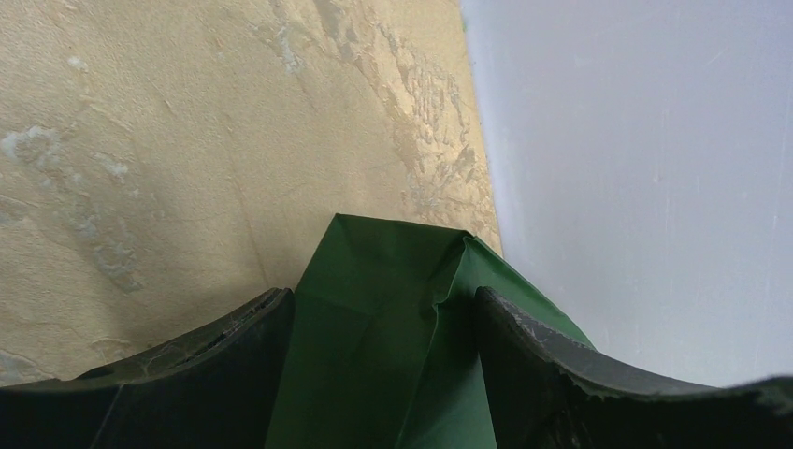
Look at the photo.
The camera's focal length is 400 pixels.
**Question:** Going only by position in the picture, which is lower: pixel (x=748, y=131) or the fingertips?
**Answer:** the fingertips

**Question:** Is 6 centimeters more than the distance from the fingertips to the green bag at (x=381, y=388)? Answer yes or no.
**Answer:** yes

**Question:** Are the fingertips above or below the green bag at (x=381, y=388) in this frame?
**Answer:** above

